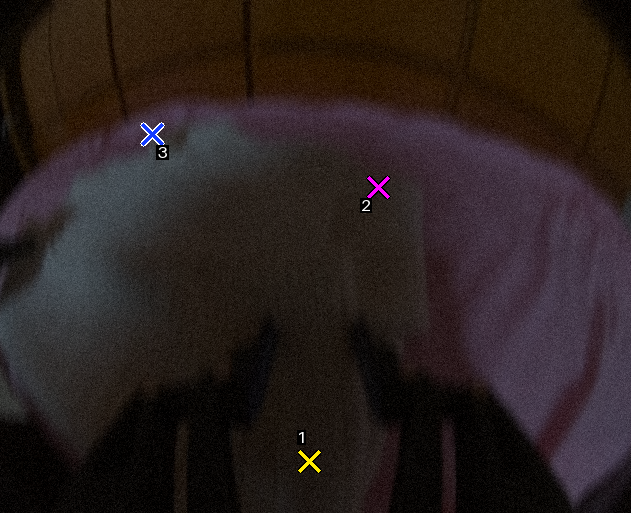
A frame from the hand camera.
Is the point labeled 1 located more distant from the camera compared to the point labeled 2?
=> no
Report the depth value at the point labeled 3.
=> 35.4 centimeters
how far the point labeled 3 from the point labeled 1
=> 52.4 centimeters
